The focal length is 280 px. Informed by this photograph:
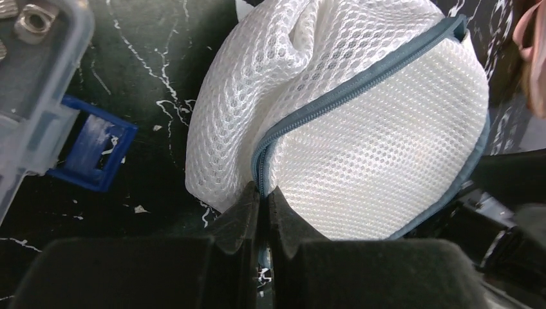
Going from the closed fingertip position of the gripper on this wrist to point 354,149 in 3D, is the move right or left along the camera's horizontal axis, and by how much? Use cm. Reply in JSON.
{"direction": "right", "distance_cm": 5.0}

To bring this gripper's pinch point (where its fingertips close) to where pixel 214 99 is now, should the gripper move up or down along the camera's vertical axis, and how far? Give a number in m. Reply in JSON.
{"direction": "up", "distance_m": 0.041}

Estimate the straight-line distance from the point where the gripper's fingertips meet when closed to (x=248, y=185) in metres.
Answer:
0.016

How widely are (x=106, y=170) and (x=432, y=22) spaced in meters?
0.139

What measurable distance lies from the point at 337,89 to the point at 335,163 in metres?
0.056

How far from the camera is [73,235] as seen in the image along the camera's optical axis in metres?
0.126

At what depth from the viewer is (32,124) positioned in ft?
0.246

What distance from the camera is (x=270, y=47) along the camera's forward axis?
0.100 meters

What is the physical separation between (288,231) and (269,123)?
46 millimetres

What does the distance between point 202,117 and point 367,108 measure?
0.084m

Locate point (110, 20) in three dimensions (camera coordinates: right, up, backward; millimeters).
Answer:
(-60, 52, -106)

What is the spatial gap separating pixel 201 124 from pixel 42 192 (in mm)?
72

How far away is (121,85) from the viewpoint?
115 mm

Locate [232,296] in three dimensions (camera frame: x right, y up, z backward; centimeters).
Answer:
(-0.7, -2.9, -5.7)

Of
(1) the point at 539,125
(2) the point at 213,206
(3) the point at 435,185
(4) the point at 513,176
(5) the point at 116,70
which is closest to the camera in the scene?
(5) the point at 116,70

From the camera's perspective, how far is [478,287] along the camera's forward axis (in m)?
0.031

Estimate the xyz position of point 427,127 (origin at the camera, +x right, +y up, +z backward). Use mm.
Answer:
(94, 17, -163)

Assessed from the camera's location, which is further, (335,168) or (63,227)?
(335,168)

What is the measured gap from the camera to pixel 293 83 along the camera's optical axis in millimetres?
112

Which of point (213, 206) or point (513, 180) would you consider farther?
point (513, 180)

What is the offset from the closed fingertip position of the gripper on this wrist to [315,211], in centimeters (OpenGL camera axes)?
(3.0, -1.4, -1.2)

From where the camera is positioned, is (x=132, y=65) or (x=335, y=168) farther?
(x=335, y=168)

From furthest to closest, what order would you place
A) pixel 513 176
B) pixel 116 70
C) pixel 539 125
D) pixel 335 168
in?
1. pixel 539 125
2. pixel 513 176
3. pixel 335 168
4. pixel 116 70

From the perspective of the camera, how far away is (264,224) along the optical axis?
0.383ft

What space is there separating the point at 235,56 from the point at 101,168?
2.49 inches

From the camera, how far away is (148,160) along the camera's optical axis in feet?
0.436

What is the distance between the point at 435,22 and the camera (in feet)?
0.375
